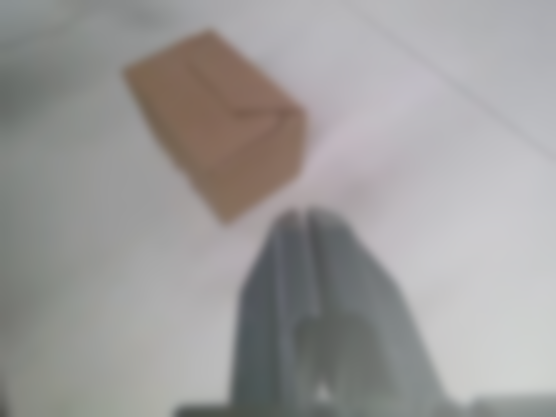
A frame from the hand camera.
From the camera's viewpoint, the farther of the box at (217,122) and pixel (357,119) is pixel (357,119).
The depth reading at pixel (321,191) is 0.230 metres.
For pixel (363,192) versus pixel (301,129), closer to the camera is pixel (301,129).
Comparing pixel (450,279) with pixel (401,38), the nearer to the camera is pixel (450,279).
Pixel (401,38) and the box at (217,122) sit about 0.219 metres from each other.
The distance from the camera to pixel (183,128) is 0.179 metres.
